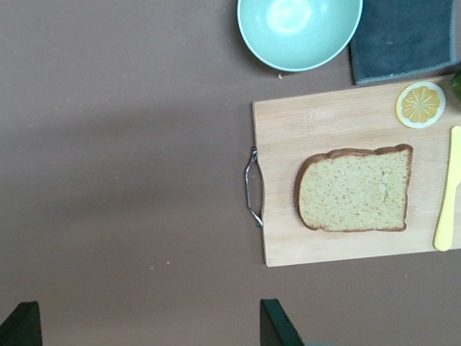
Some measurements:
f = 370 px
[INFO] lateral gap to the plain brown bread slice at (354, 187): 0.250 m to the right
